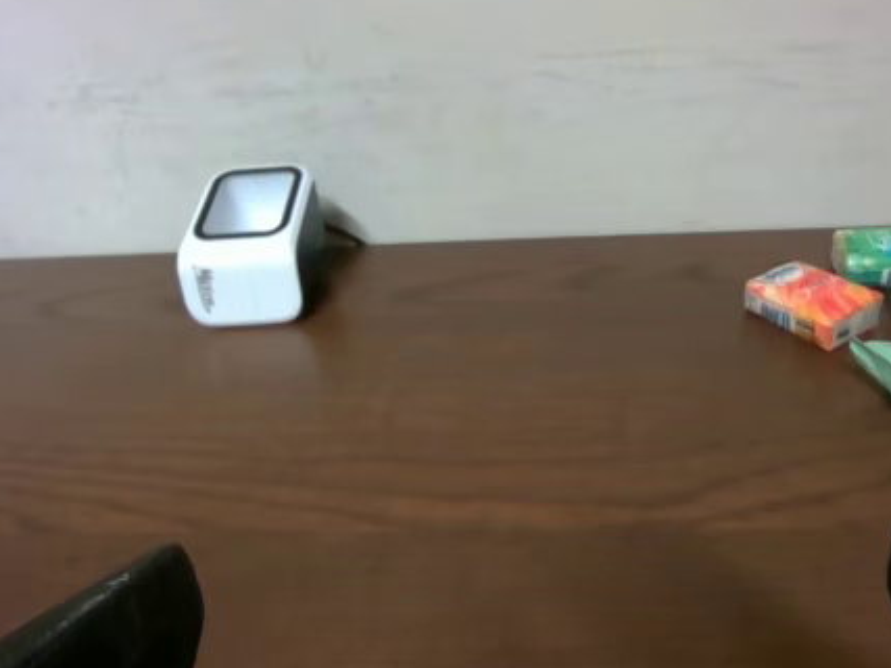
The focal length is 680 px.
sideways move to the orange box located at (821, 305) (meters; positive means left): -0.183
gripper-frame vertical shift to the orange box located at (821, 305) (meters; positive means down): 0.085
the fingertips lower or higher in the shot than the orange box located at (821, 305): lower
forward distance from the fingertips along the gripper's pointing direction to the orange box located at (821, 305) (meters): 0.325
